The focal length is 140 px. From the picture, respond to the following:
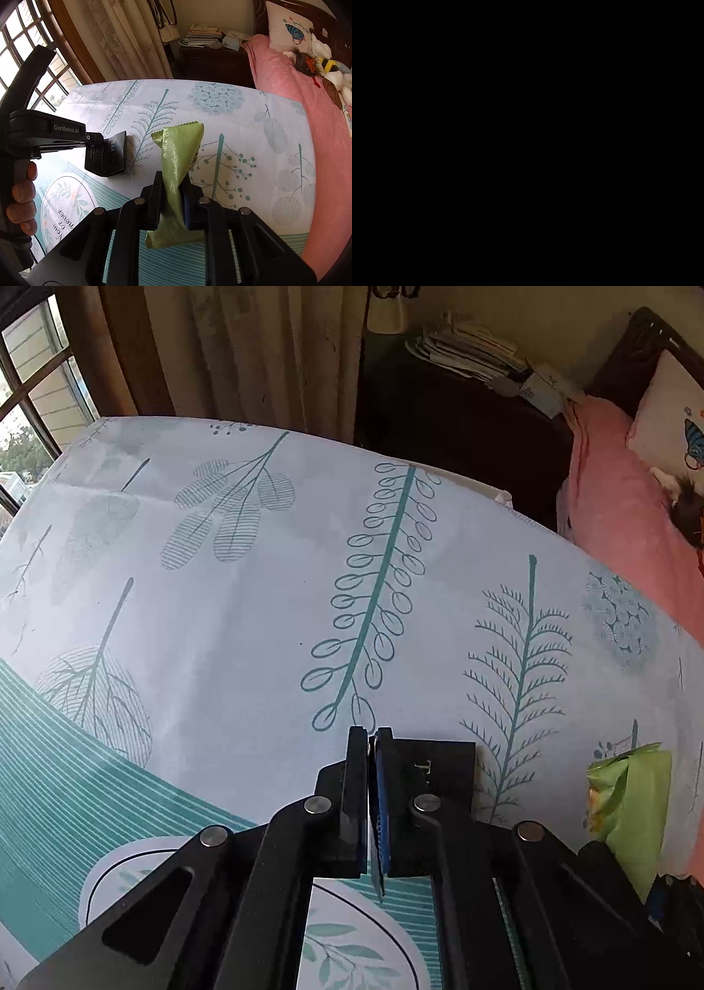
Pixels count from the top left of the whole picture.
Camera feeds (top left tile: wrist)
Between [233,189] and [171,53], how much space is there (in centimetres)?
96.4

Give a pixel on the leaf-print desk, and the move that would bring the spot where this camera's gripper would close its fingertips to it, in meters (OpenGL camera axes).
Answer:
[253,135], offset (0.097, 0.039, -0.014)

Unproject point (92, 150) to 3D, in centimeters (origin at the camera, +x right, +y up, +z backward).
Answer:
(-10.5, -1.7, -15.5)

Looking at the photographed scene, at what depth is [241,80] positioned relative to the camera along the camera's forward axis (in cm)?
70.9

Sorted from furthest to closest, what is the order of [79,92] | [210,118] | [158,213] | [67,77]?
[67,77], [79,92], [210,118], [158,213]

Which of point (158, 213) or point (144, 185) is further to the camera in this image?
point (144, 185)

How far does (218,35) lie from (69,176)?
96.0 centimetres

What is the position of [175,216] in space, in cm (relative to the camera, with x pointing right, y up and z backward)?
(0.2, -5.5, -8.3)

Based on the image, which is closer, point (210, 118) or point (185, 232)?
point (185, 232)

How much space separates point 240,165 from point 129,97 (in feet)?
0.708

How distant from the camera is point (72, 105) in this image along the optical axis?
30.7 cm

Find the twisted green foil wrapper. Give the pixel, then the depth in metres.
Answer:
[178, 153], 0.102 metres

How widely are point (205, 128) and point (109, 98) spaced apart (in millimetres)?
211

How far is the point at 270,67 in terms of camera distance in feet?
1.412

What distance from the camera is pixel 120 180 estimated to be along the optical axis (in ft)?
0.501

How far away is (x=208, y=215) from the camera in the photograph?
0.210ft

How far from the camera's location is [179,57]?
83.9cm

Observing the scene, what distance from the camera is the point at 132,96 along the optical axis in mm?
239

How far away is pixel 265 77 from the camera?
18.43 inches
